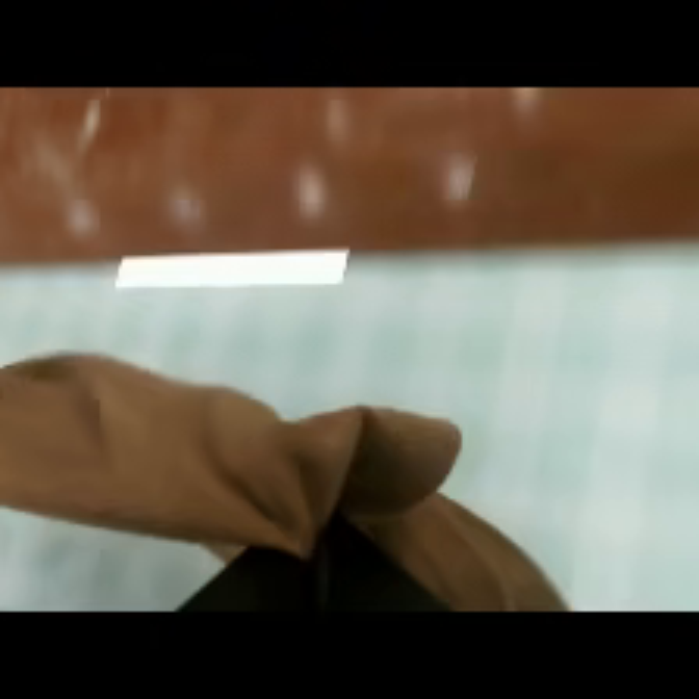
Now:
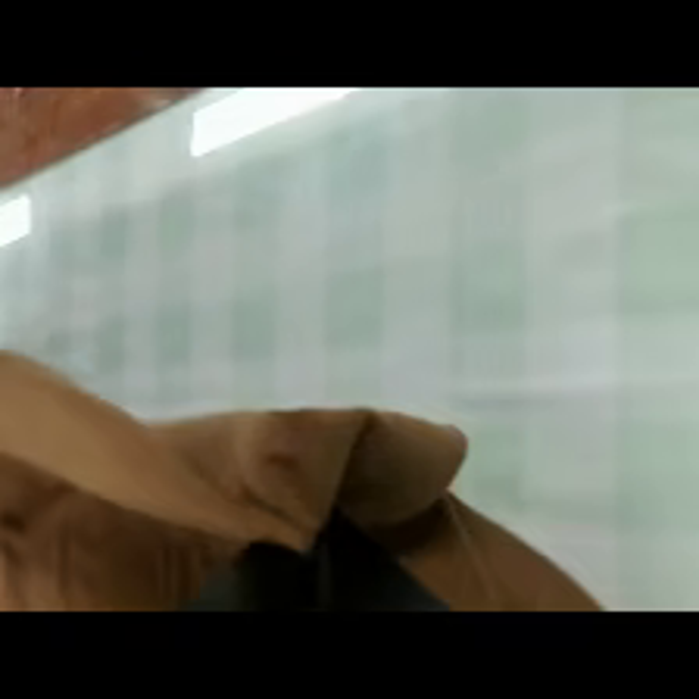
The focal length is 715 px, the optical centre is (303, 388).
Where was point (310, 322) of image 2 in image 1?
[341, 399]
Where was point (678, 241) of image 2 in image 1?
[576, 408]
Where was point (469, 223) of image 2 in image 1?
[463, 368]
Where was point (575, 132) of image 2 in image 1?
[534, 339]
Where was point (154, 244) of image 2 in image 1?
[223, 318]
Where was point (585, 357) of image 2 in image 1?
[517, 455]
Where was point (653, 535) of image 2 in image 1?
[537, 555]
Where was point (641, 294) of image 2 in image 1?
[553, 430]
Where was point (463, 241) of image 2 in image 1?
[457, 377]
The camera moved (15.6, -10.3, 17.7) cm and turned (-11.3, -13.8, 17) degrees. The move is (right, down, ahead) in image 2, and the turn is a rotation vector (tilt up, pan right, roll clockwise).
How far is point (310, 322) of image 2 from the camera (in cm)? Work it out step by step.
In image 1: (341, 399)
Lens distortion: small
With the camera's turn undone = (341, 399) rotated by (11.3, 13.8, -17) degrees = (500, 216)
Parallax in x = 500 − 310 = 190 px
Pixels from centre = 500 − 303 = 197 px
Depth = (focal length × move right − pixels from centre × move ahead) ÷ parallax = (715 × 15.6 − 197 × 17.7) ÷ 190 = (11154 − 3486.9) ÷ 190 = 7667.1 ÷ 190 = 40.4 cm
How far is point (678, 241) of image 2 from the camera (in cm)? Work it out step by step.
In image 1: (576, 408)
Lens distortion: small
With the camera's turn undone = (576, 408) rotated by (11.3, 13.8, -17) degrees = (777, 137)
Parallax in y = 137 − 241 = -104 px
Pixels from centre = 137 − 388 = -251 px
Depth = (focal length × move down − pixels from centre × move ahead) ÷ parallax = (715 × (-10.3) − (-251) × 17.7) ÷ (-104) = (-7364.5 − (-4442.7)) ÷ (-104) = -2921.8 ÷ (-104) = 28.1 cm
